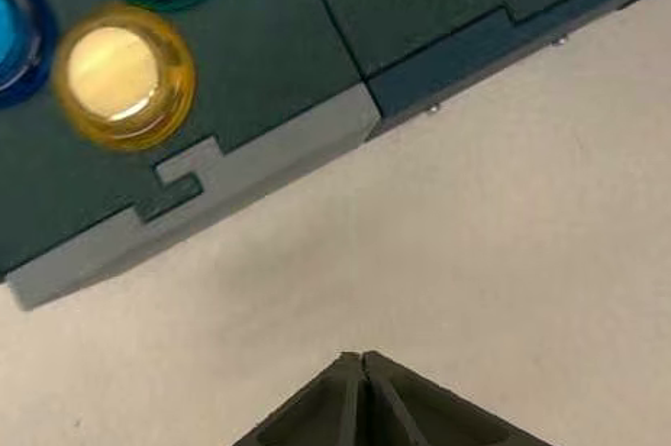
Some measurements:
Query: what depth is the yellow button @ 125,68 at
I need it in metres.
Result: 0.144 metres.
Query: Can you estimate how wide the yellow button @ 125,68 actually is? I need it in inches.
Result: 1.3 inches.
